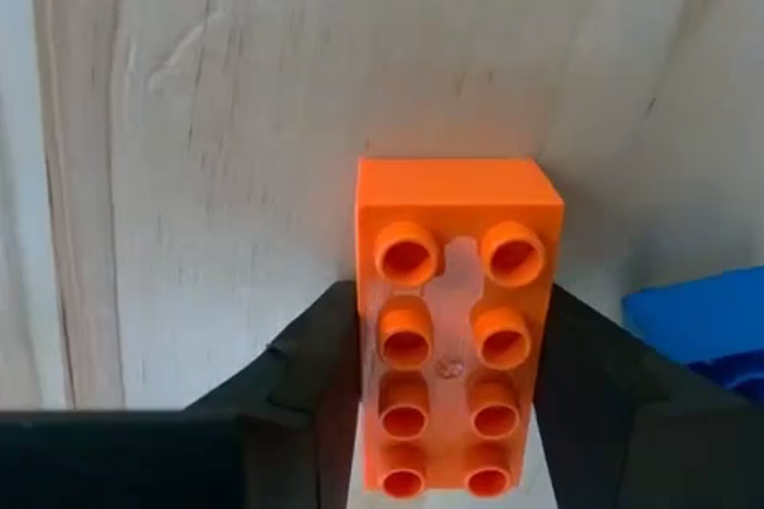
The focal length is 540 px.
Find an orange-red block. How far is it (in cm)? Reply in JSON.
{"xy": [454, 216], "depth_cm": 7.8}
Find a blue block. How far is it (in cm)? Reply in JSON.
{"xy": [746, 324], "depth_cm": 9.2}
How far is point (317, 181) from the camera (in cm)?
9.9
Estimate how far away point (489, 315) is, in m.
0.082
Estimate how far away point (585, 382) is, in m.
0.074
